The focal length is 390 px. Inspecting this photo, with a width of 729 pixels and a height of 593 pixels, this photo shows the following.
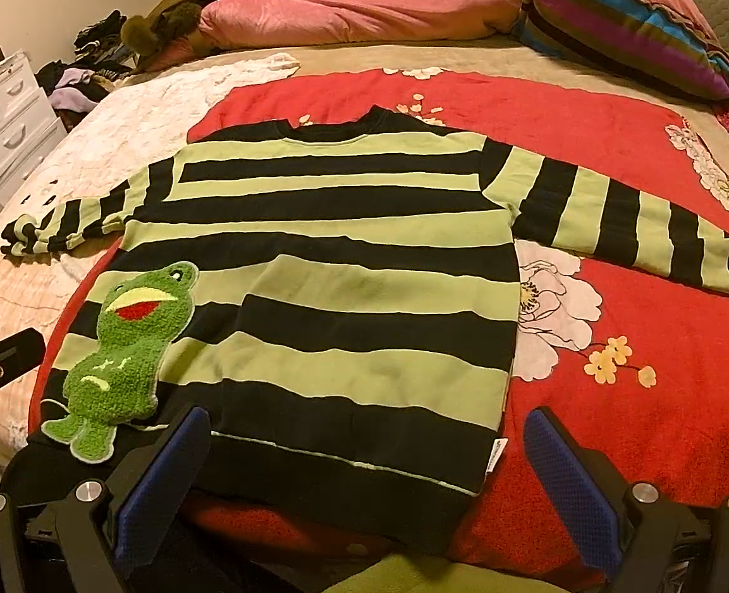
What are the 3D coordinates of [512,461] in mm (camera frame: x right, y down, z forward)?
(96, 107, 223)

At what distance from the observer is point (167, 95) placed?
0.752 meters

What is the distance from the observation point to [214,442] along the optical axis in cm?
25.0

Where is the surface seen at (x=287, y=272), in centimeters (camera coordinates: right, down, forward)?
(-6.6, -2.1, 32.9)

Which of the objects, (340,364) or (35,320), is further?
(35,320)

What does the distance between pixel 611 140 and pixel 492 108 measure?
18.6cm

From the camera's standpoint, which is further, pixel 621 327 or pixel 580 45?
pixel 580 45

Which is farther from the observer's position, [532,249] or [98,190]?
[98,190]

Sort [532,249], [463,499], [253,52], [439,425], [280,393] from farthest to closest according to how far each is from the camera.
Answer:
[253,52] > [532,249] > [280,393] > [439,425] > [463,499]

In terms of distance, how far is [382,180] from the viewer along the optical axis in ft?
1.367

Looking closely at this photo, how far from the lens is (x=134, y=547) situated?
61mm

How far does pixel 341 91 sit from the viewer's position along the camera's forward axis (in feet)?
1.882

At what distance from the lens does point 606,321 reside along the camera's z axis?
0.274 m

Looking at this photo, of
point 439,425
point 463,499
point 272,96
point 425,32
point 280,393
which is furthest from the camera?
point 425,32

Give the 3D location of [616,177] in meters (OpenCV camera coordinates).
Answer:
(0.315, -0.150, 0.395)

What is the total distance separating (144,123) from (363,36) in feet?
1.774

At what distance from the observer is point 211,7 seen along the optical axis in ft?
2.833

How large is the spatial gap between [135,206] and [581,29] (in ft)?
2.933

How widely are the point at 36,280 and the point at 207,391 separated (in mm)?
389

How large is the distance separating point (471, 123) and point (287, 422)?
1.471 ft

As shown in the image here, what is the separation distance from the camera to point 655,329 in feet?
0.850

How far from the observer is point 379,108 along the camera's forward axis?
0.486 metres

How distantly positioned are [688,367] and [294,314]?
33.5 centimetres
